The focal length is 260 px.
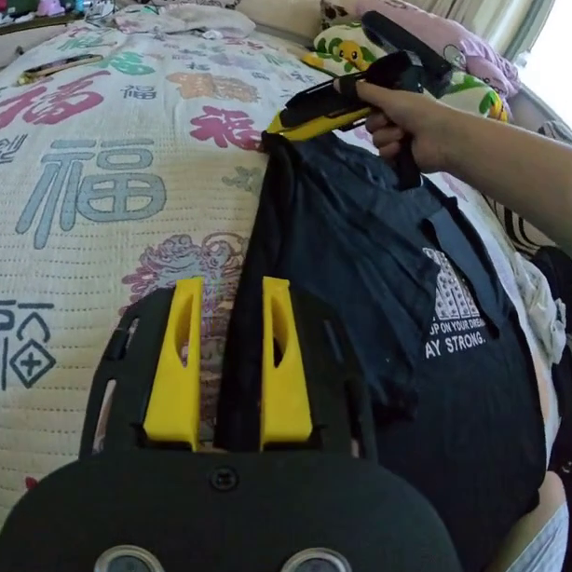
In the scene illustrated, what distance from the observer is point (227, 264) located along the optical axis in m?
0.279

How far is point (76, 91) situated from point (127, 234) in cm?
43.7

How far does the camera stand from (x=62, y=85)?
327 millimetres

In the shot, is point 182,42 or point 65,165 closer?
point 65,165

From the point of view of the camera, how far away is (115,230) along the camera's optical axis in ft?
0.782

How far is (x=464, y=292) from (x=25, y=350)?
2.154ft

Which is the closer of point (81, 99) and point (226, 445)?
point (226, 445)

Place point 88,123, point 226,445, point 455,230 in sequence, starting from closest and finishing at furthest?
point 226,445 < point 88,123 < point 455,230

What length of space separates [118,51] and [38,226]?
77.1 cm

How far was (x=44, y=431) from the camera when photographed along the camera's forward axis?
0.128 meters

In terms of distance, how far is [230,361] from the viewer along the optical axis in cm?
22.5

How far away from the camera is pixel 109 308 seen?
0.656 ft

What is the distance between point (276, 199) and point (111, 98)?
0.408 meters

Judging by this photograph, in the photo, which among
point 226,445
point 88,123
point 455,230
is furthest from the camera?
point 455,230

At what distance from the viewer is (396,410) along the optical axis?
28.0 cm

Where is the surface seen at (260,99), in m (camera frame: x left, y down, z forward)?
(0.044, -0.471, 0.562)

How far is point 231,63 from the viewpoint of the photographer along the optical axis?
0.688 metres

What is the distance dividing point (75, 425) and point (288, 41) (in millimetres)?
2165

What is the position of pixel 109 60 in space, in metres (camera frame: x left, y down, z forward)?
(0.453, -0.637, 0.440)

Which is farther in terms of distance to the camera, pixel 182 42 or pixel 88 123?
pixel 182 42

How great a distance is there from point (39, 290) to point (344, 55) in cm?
166.1

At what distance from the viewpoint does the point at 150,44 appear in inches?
24.54

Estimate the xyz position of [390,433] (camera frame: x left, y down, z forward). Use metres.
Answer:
(-0.126, 0.166, 0.268)
